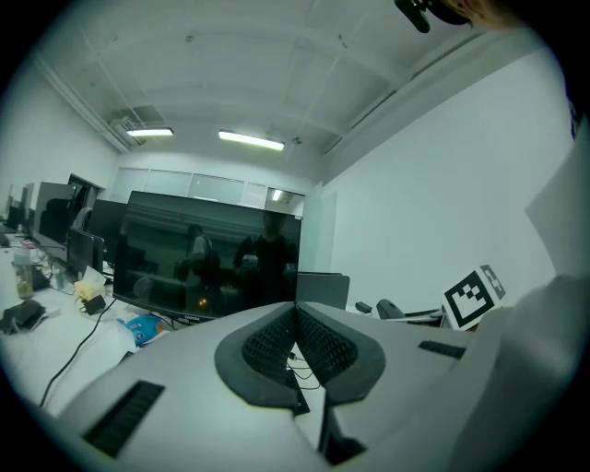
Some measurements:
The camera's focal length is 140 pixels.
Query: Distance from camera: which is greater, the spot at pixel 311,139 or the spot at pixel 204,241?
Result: the spot at pixel 311,139
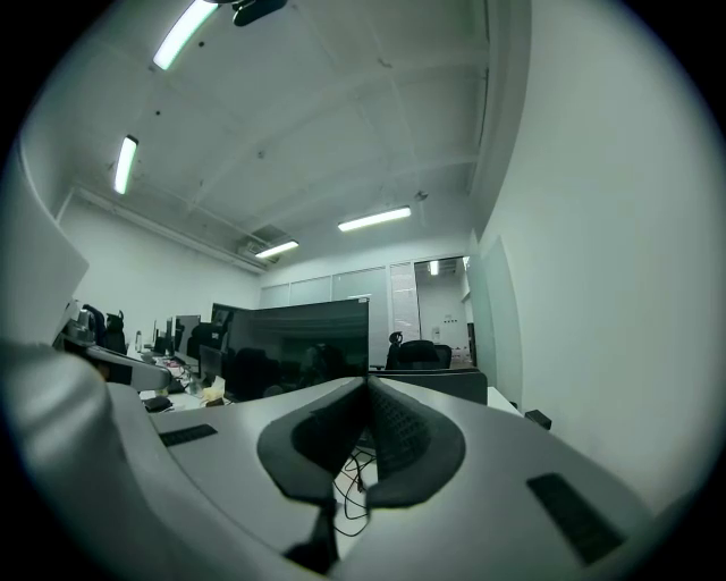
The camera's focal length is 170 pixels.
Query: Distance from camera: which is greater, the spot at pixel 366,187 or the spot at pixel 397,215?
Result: the spot at pixel 366,187
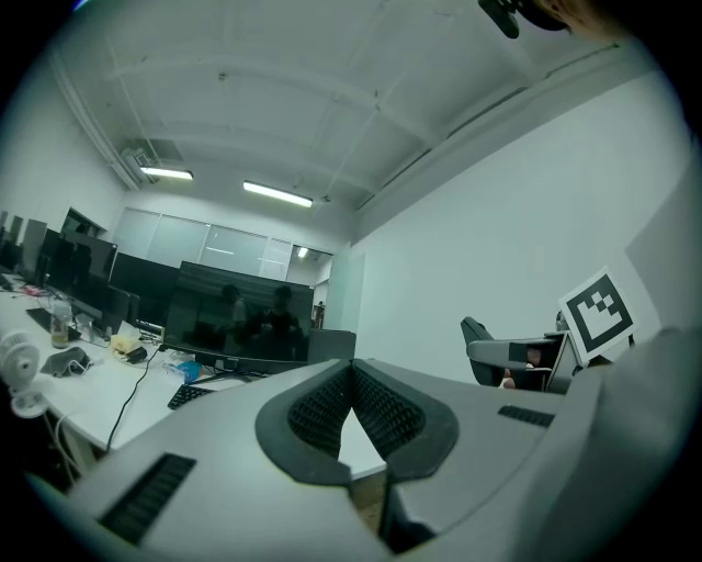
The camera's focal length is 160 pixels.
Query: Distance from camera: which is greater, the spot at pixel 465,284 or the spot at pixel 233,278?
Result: the spot at pixel 465,284
